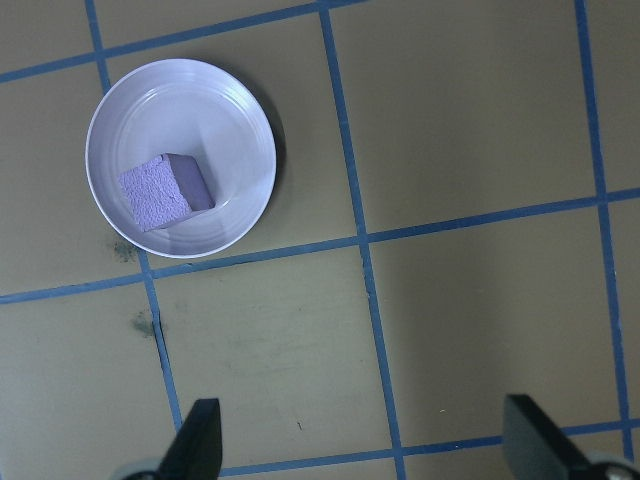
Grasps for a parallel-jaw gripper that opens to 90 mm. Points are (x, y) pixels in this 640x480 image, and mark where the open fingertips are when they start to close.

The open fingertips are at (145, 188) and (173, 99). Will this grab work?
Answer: No

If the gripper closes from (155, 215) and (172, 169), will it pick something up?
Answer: No

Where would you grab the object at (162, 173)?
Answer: [[149, 234], [182, 150]]

